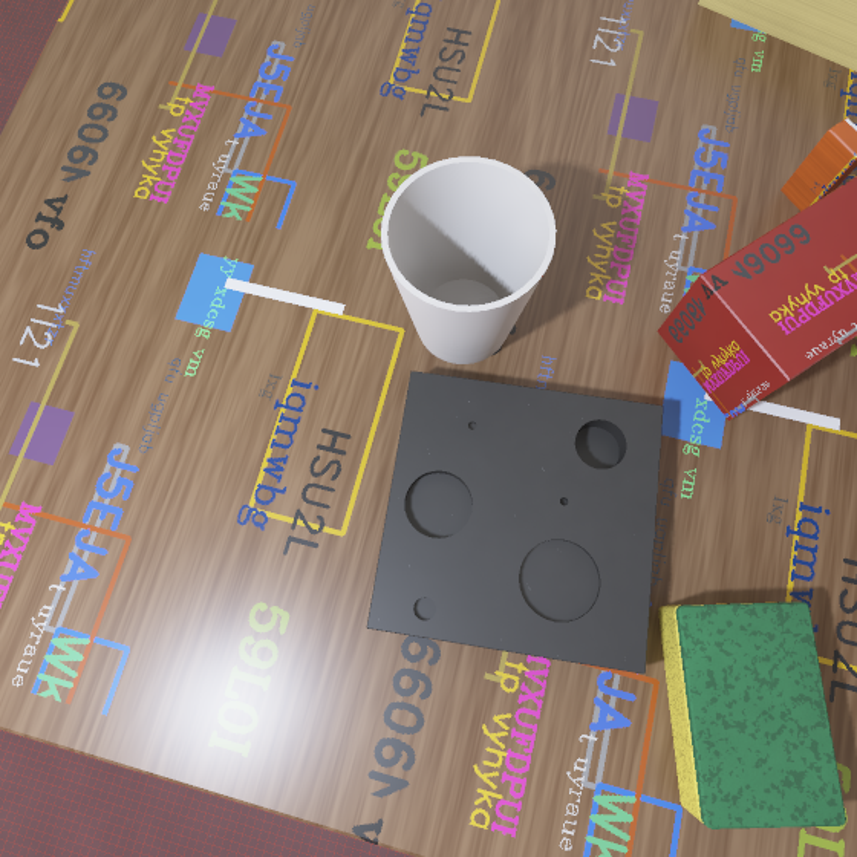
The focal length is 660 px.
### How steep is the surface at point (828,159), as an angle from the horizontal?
90 degrees

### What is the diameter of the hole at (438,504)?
1.4 in

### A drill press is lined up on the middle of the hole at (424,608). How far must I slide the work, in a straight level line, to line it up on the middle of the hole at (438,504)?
2.1 in

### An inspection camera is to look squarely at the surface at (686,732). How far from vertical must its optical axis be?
89 degrees

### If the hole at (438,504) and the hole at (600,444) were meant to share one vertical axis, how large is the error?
3.6 in

